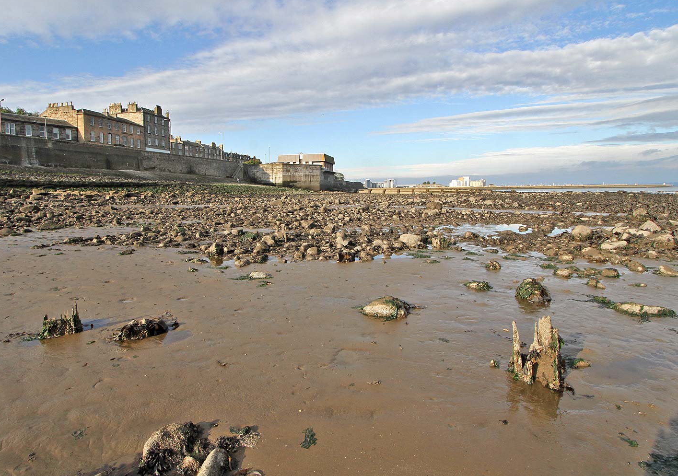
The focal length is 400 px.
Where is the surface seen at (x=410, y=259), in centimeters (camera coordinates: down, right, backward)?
(49, 160, -906)

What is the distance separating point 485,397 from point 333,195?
130 feet

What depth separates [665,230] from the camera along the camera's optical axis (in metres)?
13.3

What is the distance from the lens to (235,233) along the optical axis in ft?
37.6

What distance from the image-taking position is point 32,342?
4.16 metres

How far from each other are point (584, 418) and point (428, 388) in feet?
3.90

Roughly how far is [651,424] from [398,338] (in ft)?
7.58

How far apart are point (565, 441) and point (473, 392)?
2.50 feet

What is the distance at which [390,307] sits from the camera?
5253mm

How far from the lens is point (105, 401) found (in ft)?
10.3

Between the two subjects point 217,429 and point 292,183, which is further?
point 292,183

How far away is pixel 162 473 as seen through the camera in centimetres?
243

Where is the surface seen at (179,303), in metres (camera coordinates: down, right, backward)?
(0.92, -2.23, -5.52)

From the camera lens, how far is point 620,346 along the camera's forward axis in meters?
4.50

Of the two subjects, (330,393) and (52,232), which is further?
(52,232)

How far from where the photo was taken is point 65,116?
5083 cm

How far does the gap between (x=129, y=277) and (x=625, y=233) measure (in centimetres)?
1326

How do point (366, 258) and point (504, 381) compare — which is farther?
point (366, 258)

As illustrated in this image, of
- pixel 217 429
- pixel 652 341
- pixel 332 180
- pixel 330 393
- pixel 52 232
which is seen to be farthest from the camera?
pixel 332 180

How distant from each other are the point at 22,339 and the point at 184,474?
121 inches

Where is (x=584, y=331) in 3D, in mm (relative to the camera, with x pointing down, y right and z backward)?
(1150, 3011, -4931)

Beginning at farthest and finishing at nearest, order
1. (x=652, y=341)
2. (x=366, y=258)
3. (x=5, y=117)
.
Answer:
(x=5, y=117) → (x=366, y=258) → (x=652, y=341)

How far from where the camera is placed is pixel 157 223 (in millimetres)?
13491
